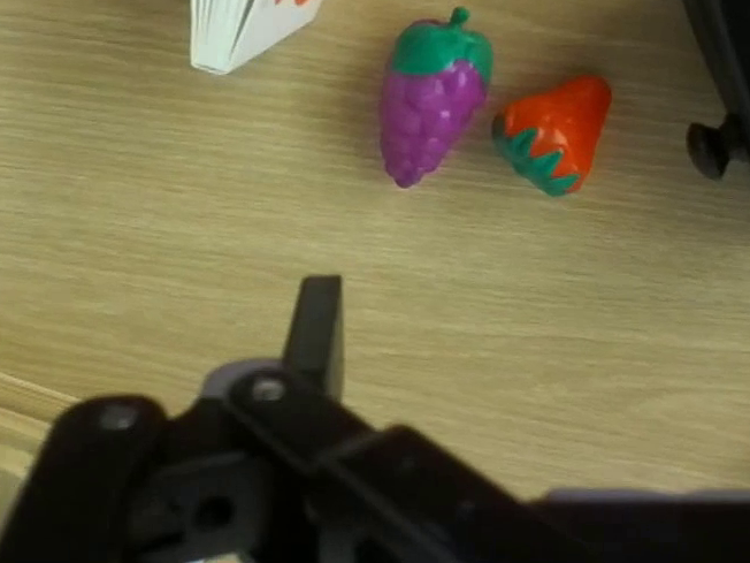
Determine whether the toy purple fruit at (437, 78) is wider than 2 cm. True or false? True
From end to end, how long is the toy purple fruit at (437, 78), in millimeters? I'd put the toy purple fruit at (437, 78) at 78 mm.
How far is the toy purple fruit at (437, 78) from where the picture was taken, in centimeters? Around 32.6 cm.
